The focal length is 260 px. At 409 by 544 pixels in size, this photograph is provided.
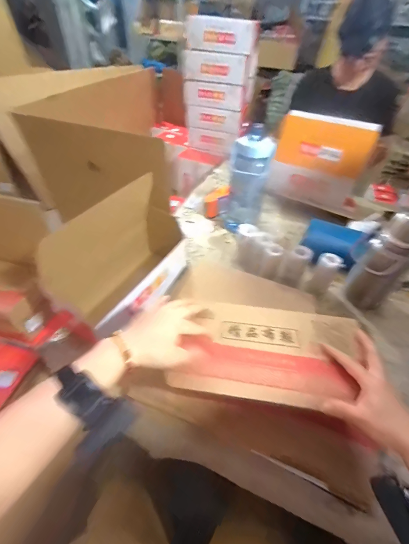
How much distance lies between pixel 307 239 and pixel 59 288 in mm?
672

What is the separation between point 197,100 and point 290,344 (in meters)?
1.431

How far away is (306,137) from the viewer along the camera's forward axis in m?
0.977

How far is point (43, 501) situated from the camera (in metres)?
0.273

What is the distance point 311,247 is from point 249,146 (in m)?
0.342

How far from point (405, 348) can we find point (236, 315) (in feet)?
1.358

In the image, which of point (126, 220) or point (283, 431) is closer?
point (283, 431)

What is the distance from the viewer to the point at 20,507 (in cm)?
25.7

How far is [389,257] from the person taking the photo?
55.2cm

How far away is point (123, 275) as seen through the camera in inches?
25.98

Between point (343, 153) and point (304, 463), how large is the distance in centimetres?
96.2

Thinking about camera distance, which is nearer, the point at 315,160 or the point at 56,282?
the point at 56,282

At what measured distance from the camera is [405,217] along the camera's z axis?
1.700ft

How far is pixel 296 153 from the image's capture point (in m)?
1.026

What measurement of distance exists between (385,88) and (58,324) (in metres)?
1.499

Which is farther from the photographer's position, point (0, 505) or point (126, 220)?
point (126, 220)

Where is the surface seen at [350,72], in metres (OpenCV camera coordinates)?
(0.601, -0.821, 1.077)

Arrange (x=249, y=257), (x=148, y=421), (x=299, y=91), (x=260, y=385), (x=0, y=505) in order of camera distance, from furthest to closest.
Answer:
(x=299, y=91) → (x=249, y=257) → (x=148, y=421) → (x=260, y=385) → (x=0, y=505)

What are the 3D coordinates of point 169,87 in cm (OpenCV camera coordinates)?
(-26.1, -138.6, 196.5)

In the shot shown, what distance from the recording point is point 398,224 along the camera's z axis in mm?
528

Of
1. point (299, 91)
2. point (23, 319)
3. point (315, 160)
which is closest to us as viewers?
point (23, 319)

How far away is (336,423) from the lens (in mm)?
430

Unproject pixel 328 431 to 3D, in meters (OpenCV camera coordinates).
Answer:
(0.206, 0.266, 0.435)
